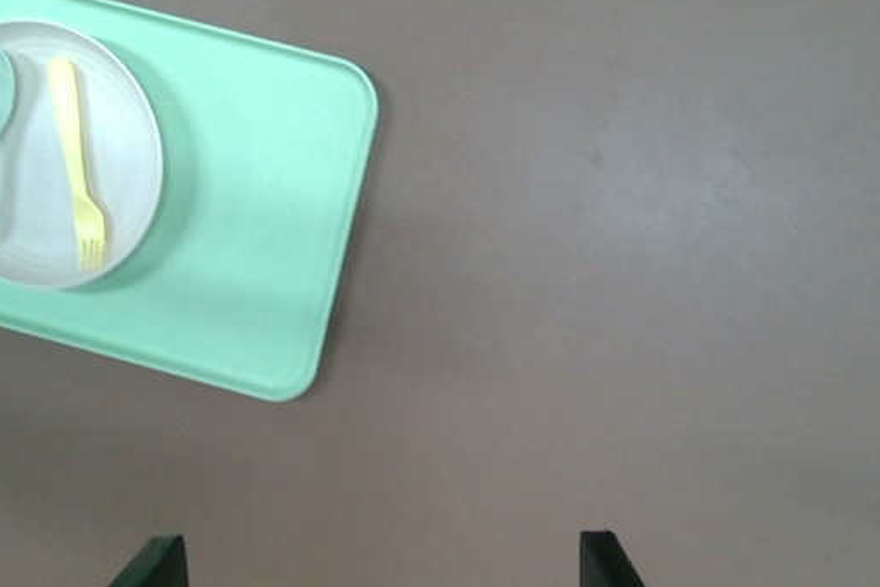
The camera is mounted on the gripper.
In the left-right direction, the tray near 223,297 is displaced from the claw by 14.7 centimetres left.
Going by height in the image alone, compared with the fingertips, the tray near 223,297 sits higher.
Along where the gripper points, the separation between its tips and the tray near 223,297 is 36.7 centimetres.
